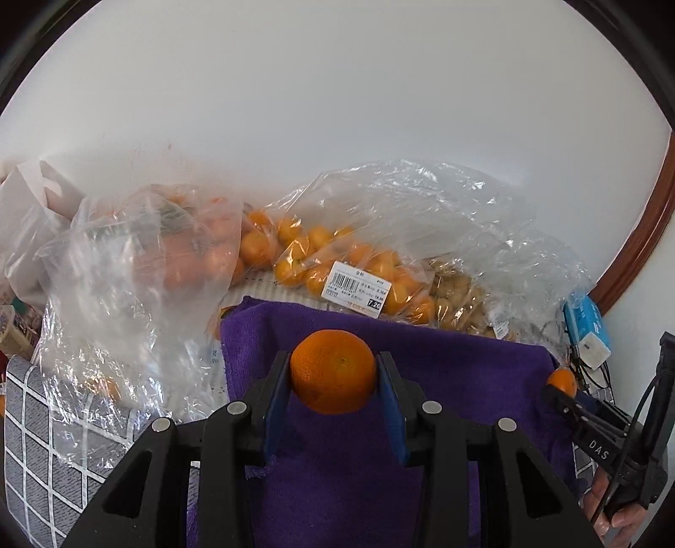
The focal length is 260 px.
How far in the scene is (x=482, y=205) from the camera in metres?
0.201

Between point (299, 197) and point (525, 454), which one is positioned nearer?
point (525, 454)

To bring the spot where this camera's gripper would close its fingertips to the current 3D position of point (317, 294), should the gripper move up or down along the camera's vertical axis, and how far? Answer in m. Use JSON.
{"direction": "up", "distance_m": 0.032}

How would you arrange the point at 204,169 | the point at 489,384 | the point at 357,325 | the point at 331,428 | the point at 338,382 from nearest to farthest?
the point at 338,382 < the point at 331,428 < the point at 357,325 < the point at 489,384 < the point at 204,169

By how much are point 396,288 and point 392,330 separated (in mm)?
53

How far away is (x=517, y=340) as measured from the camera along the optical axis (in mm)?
253

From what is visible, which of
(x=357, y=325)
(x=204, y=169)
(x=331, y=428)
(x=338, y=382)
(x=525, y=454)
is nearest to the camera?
(x=525, y=454)

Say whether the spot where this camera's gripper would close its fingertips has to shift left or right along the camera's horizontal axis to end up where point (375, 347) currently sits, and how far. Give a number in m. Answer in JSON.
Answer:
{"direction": "right", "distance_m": 0.035}

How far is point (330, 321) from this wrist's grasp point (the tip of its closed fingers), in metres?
0.067

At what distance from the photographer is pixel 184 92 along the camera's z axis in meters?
0.186

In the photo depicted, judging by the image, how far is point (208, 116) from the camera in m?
0.213

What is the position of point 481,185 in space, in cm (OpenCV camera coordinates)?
(14.3, -10.4, 20.6)

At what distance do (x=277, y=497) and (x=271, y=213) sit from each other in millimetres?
246

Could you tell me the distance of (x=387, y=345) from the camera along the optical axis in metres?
0.207

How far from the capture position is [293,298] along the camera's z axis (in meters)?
0.245

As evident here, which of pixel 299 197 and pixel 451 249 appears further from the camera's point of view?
pixel 451 249

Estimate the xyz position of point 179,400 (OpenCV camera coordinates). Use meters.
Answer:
(-0.105, 0.074, 0.143)

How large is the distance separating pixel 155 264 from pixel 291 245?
125mm

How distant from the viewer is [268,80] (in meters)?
0.192

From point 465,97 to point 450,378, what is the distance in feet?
0.976

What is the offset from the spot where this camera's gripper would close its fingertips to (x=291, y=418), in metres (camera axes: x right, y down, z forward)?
(-0.029, 0.054, 0.035)

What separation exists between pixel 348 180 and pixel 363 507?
0.264m

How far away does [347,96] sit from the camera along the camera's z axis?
0.208 m

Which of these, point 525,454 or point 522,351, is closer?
point 525,454

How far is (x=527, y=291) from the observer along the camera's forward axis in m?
0.290

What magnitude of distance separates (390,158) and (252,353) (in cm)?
24.2

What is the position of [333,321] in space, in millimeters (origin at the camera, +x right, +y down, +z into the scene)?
(0, 22, 197)
